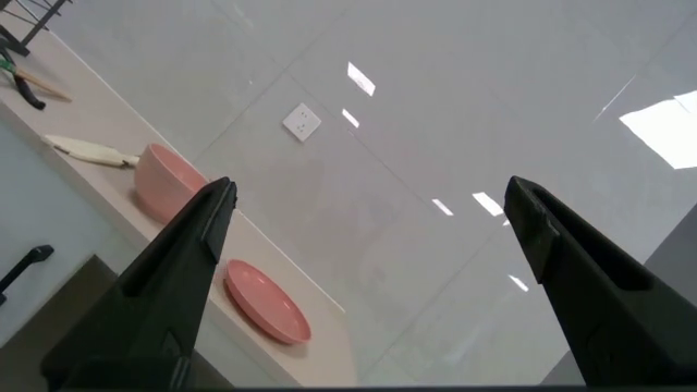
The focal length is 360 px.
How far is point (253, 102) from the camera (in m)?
1.087
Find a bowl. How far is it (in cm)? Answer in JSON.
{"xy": [163, 179], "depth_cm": 48.9}
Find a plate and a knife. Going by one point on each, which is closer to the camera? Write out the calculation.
Plate: pixel (267, 303), depth ≈ 57.8 cm
Knife: pixel (94, 151), depth ≈ 49.7 cm
Depths: 49.7 < 57.8
Closer to the camera: knife
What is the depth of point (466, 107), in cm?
109.2
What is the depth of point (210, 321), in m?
0.452
